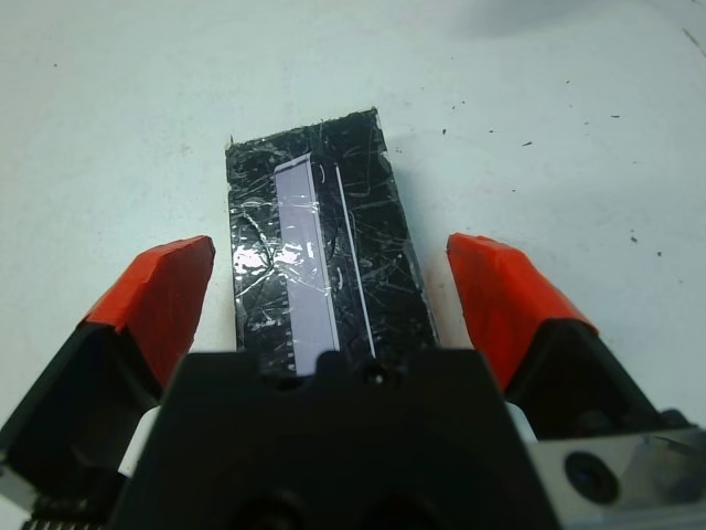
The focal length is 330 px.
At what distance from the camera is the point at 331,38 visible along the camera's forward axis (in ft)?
0.497

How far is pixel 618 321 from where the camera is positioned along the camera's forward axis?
0.100 m

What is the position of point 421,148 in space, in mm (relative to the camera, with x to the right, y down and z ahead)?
(34, -51, 129)

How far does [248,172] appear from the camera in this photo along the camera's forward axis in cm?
11.4

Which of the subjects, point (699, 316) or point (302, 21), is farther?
point (302, 21)

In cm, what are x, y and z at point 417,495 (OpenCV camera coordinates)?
(1.0, 2.7, 4.1)

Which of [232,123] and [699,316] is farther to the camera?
[232,123]

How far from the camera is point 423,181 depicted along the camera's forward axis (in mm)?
125

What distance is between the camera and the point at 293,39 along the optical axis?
155mm

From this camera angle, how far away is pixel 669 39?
5.25 inches

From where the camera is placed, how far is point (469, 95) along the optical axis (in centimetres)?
13.3

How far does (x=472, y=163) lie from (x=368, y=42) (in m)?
0.076

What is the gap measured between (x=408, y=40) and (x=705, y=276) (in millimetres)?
142

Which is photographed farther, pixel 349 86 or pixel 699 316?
pixel 349 86

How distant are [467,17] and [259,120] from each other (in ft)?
0.340

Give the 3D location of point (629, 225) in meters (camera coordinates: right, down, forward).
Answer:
(0.098, -0.018, 0.109)

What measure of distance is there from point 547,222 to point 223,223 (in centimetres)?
11.9

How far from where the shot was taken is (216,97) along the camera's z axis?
0.500 feet

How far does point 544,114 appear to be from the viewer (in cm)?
12.7

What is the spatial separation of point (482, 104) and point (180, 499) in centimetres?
15.4
